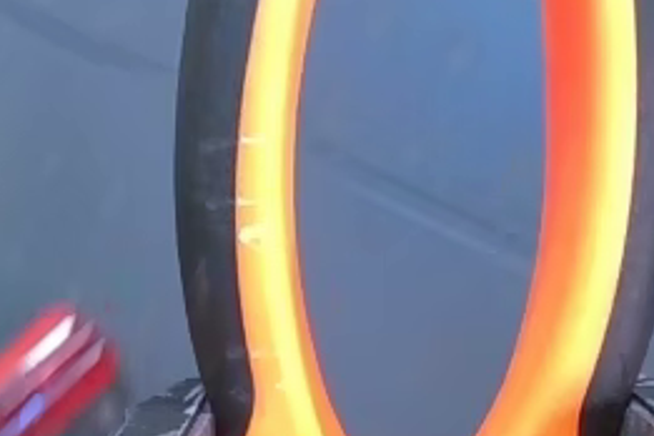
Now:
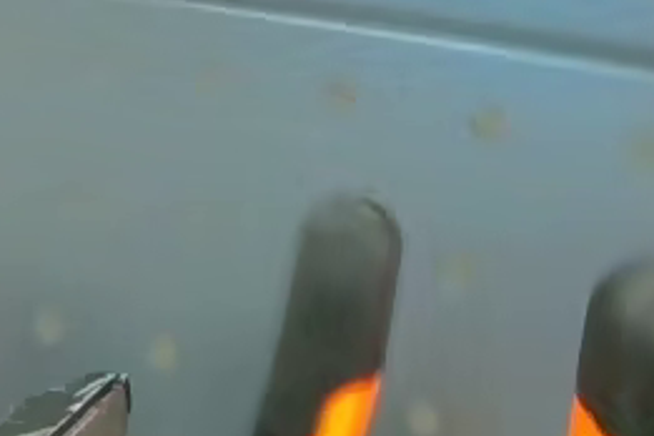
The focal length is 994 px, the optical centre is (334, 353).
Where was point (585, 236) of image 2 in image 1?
hidden
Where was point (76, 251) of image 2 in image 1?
hidden
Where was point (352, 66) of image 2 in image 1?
[481, 261]
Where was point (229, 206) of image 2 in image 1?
[368, 333]
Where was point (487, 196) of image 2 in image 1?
hidden
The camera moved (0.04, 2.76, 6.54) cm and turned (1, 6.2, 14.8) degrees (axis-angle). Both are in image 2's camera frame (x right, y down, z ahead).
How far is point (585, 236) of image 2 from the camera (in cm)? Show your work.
In image 1: hidden, so can't triangulate
Estimated depth ≈ 16.5 cm
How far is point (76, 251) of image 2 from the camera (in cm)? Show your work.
In image 1: hidden, so can't triangulate
Estimated depth ≈ 19.3 cm
